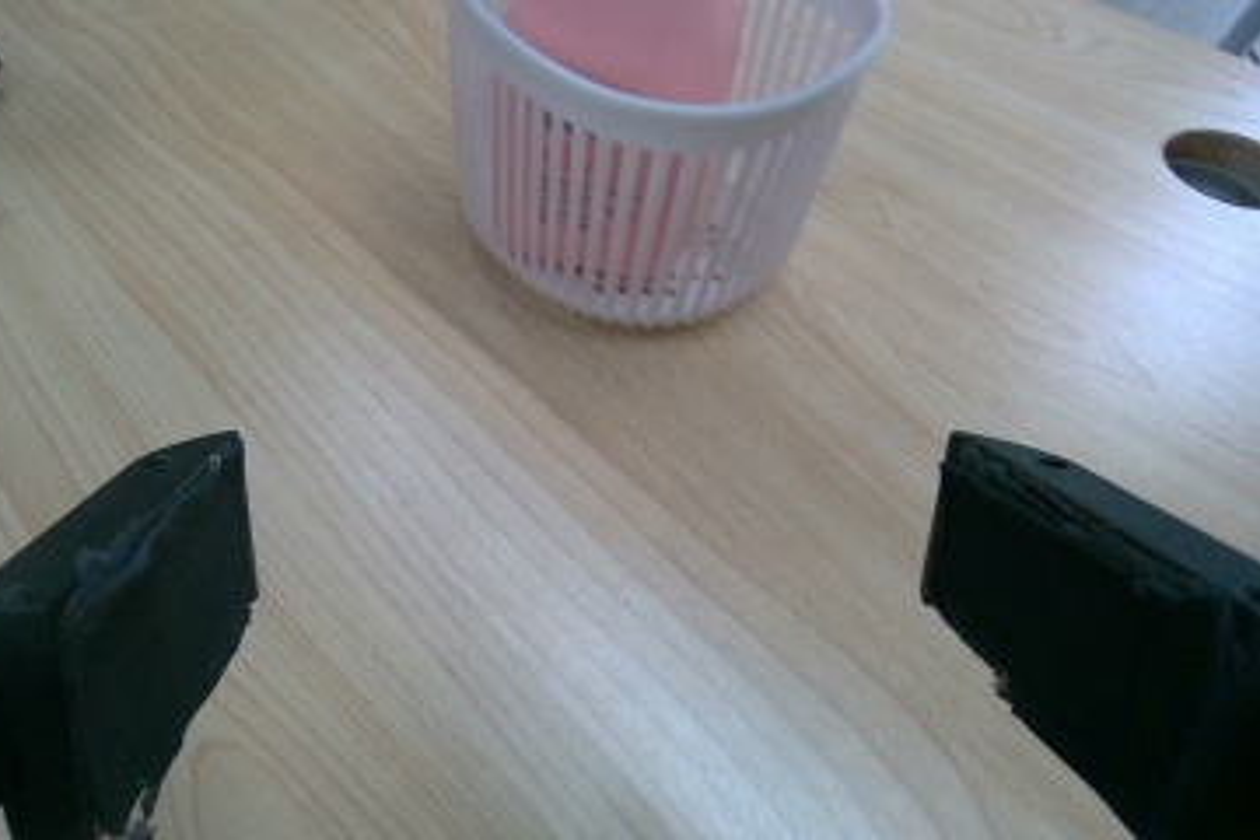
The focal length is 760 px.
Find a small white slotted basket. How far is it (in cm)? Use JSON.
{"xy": [638, 197], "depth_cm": 19.8}
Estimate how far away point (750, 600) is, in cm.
20.4
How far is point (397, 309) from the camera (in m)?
0.263
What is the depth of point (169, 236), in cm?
28.5
